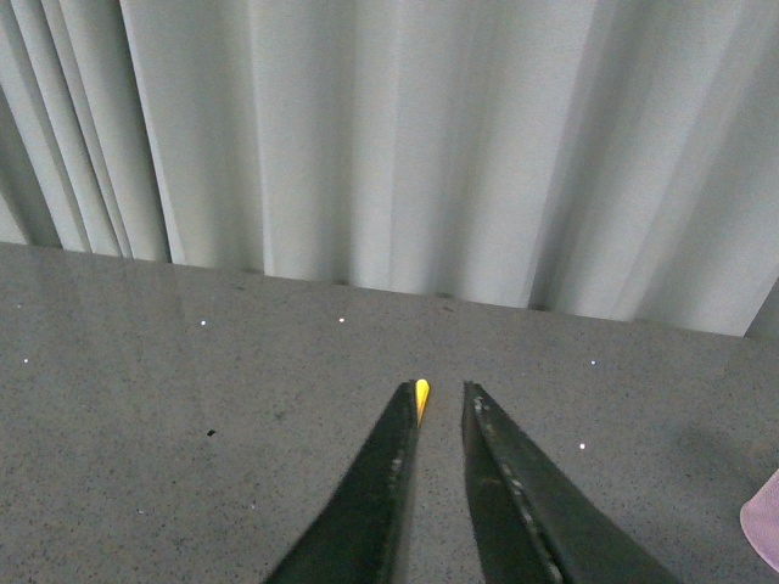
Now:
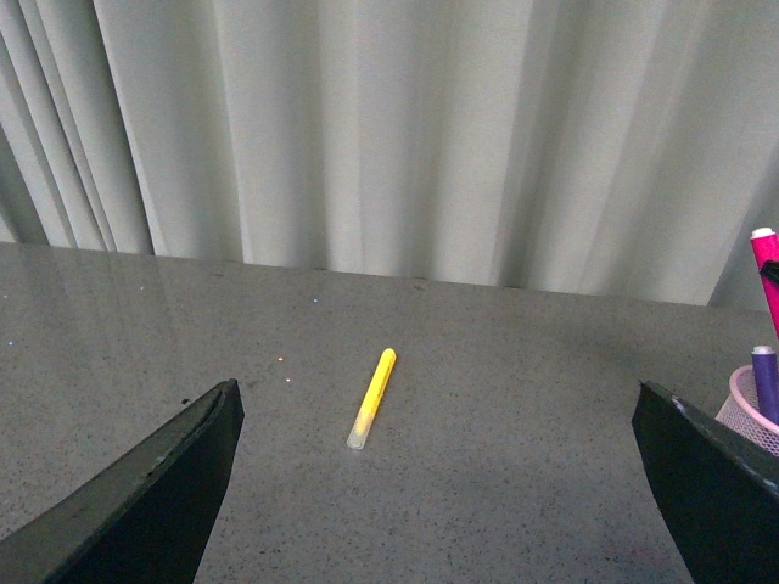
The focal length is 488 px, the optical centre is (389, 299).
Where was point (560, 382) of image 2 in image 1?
[599, 420]
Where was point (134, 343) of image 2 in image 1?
[155, 364]
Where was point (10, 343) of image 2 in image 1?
[25, 361]
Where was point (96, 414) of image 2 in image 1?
[118, 445]
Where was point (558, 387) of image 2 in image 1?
[597, 426]
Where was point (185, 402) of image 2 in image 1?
[211, 433]
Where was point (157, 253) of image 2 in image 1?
[175, 262]
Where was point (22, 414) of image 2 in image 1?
[40, 443]
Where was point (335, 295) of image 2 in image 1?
[361, 313]
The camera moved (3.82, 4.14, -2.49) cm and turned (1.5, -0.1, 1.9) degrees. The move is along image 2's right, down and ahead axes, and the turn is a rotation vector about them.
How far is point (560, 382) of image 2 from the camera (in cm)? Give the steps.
Match in image 1: (599, 420)
Lens distortion: small
With the camera's turn undone = (599, 420) rotated by (-1.5, 0.1, -1.9) degrees = (606, 427)
Shift in x = 606 − 560 = 46 px
Pixels from centre = 606 − 389 = 217 px
Depth = (focal length × move right − pixels from centre × move ahead) ÷ shift = (488 × 3.82 − 217 × (-2.49)) ÷ 46 = (1864.16 − (-540.33)) ÷ 46 = 2404.49 ÷ 46 = 52.3 cm
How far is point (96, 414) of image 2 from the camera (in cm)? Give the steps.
Match in image 1: (118, 445)
Lens distortion: small
With the camera's turn undone = (118, 445) rotated by (-1.5, 0.1, -1.9) degrees = (122, 468)
Shift in y = 468 − 414 = 54 px
Pixels from centre = 468 − 299 = 169 px
Depth = (focal length × move down − pixels from centre × move ahead) ÷ shift = (488 × 4.14 − 169 × (-2.49)) ÷ 54 = (2020.32 − (-420.81)) ÷ 54 = 2441.13 ÷ 54 = 45.2 cm
